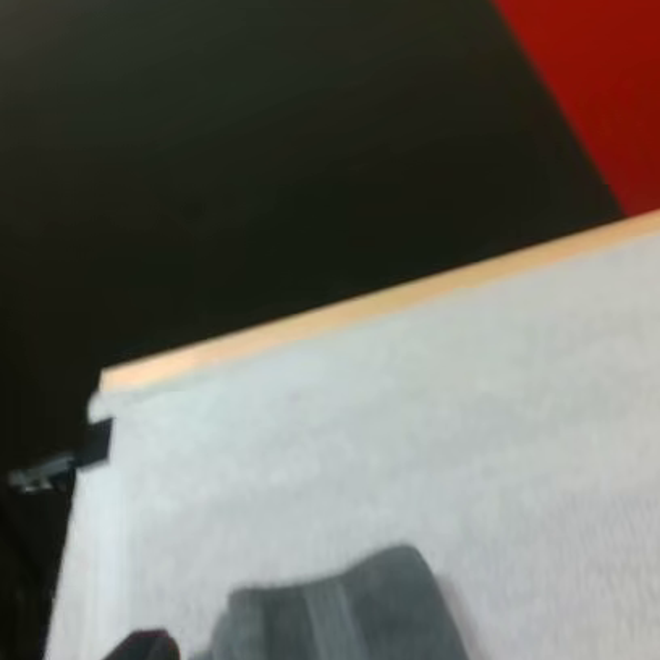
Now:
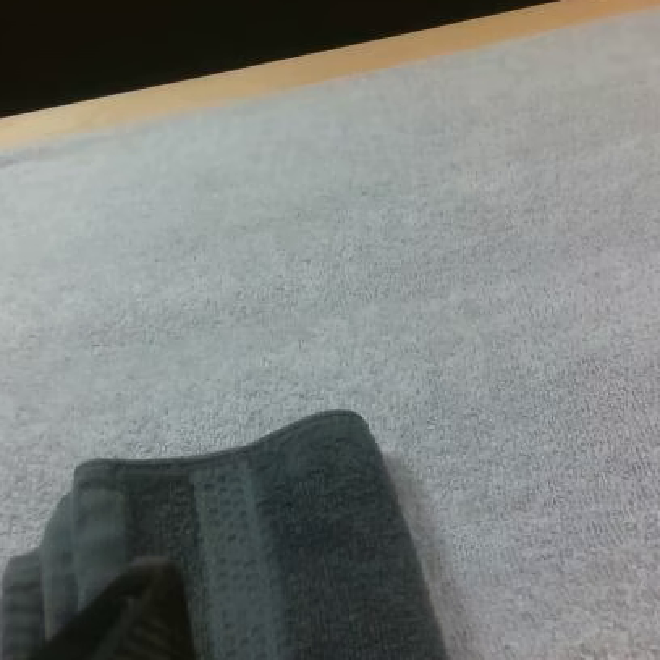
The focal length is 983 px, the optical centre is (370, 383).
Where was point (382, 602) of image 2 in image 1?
[438, 658]
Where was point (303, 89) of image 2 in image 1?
[357, 323]
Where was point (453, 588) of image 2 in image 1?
[485, 653]
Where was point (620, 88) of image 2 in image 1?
[589, 307]
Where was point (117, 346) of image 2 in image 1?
[241, 517]
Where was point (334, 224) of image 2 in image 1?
[387, 419]
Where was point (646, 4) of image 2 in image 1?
[606, 243]
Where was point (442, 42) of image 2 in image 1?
[457, 282]
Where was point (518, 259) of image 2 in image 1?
[520, 435]
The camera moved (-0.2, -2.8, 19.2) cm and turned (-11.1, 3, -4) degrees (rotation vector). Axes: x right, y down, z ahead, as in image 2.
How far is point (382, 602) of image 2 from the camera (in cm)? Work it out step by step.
Match in image 1: (438, 658)
Lens distortion: small
Corrected for the turn = (438, 658) rotated by (11.1, -3, 4) degrees = (373, 463)
Parallax in y = 463 - 602 = -139 px
Pixels from centre = 463 - 383 = 80 px
Depth = (focal length * move down - pixels from centre * move ahead) / parallax = (983 * (-2.8) - 80 * 19.2) / (-139) = (-2752.4 - 1536) / (-139) = -4288.4 / (-139) = 30.9 cm
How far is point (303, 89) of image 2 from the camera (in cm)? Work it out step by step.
Match in image 1: (357, 323)
Lens distortion: small
Corrected for the turn = (357, 323) rotated by (11.1, -3, 4) degrees = (315, 124)
Parallax in y = 124 - 89 = 35 px
Pixels from centre = 124 - 383 = -259 px
Depth = (focal length * move down - pixels from centre * move ahead) / parallax = (983 * (-2.8) - (-259) * 19.2) / 35 = (-2752.4 - (-4972.8)) / 35 = 2220.4 / 35 = 63.4 cm
